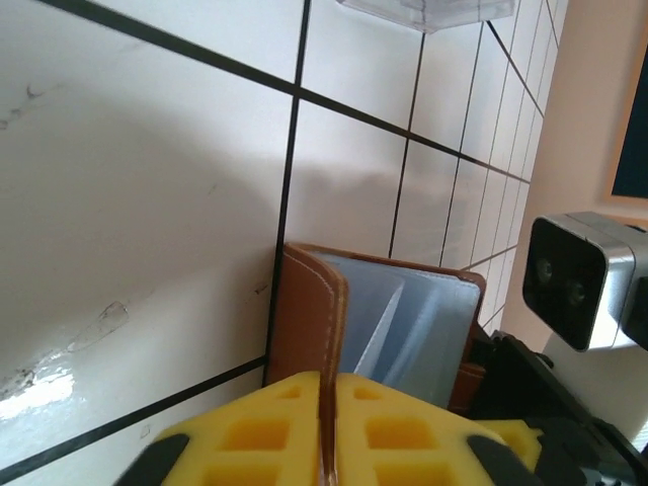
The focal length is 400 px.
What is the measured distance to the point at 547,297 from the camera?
16.0 cm

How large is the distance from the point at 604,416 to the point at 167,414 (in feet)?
0.520

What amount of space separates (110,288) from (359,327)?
0.245 feet

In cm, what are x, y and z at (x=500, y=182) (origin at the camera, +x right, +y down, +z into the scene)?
(19.9, -7.0, 44.5)

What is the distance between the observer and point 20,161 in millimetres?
78

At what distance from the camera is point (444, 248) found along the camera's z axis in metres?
0.320

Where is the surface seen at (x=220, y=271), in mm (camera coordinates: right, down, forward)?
(-32, 8, 127)

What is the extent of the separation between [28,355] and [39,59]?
0.201ft

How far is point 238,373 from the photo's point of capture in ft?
0.472

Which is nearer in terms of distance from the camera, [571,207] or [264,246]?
[264,246]

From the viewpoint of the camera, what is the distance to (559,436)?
0.130 meters

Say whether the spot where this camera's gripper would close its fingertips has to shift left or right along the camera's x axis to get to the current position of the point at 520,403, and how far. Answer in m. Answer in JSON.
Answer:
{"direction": "right", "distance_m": 0.081}

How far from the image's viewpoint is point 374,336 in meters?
0.132

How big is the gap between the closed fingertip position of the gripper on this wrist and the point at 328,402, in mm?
12

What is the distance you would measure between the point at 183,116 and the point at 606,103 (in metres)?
0.712

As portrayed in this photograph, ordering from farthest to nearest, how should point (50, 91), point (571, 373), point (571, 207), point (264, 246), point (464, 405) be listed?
point (571, 207) → point (464, 405) → point (571, 373) → point (264, 246) → point (50, 91)

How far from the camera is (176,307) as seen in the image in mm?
115

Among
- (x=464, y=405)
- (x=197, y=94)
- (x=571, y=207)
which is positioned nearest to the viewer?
(x=197, y=94)

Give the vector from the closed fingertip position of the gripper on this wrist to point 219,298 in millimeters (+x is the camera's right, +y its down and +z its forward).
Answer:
(-34, -17, 35)

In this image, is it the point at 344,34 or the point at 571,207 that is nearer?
the point at 344,34

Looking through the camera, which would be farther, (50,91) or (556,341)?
(556,341)

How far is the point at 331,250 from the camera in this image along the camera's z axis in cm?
15.8

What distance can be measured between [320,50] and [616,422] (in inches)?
6.94

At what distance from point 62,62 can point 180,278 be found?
0.195 ft

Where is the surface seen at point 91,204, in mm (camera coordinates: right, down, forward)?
(-52, -9, 90)

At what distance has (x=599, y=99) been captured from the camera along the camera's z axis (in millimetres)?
609

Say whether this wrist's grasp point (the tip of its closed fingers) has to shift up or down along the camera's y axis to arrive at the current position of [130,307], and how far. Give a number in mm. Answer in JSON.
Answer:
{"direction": "up", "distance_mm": 18}
